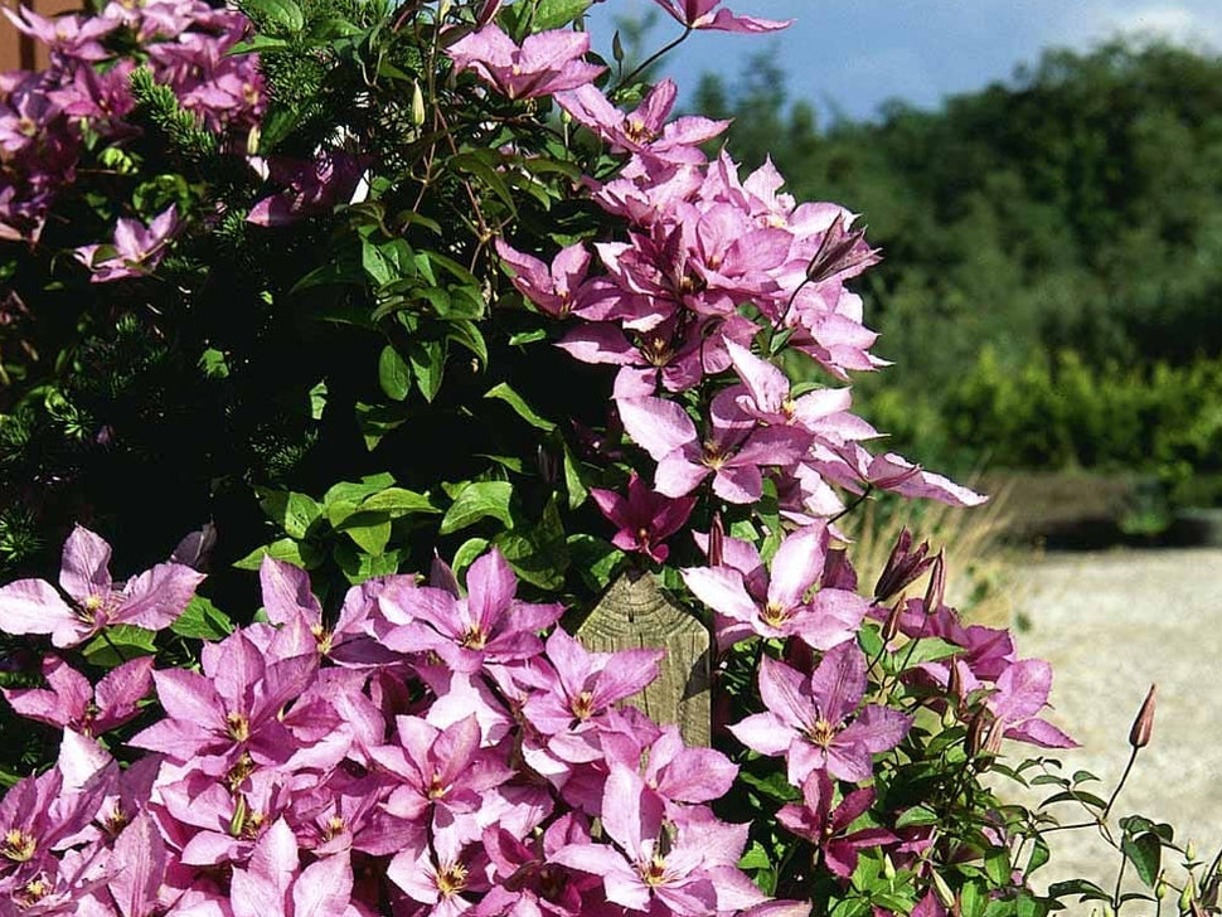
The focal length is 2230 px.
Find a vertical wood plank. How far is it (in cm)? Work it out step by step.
Position in the image: (667, 632)
Endpoints: (615, 582), (712, 737)
Size in pixels = sqrt((712 - 615)^2 + (737 - 582)^2) = 183 px
Actual size: about 10.5 cm
Distance = focal length * actual size / size in pixels = 2230 * 10.5 / 183 = 128.0 cm
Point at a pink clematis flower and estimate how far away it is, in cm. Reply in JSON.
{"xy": [91, 597], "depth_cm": 131.3}
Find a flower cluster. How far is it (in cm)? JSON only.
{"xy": [86, 111], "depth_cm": 190.8}
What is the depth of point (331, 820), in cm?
121.7
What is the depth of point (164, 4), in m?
2.027
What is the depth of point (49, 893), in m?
1.210
